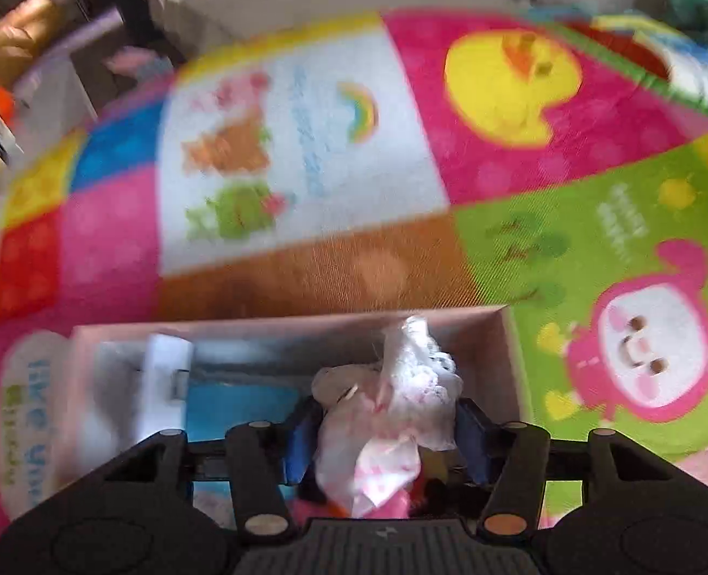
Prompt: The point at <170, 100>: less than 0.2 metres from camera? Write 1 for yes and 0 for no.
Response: 0

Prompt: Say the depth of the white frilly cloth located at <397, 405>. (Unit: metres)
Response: Around 0.120 metres.

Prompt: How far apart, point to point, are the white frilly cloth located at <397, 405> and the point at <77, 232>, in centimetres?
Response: My estimate is 28.3 centimetres.

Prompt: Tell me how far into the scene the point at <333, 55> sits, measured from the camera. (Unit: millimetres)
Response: 295 millimetres, roughly.

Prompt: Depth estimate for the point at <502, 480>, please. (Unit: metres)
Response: It's 0.066 metres away.

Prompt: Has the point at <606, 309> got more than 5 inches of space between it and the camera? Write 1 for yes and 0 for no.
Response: 1

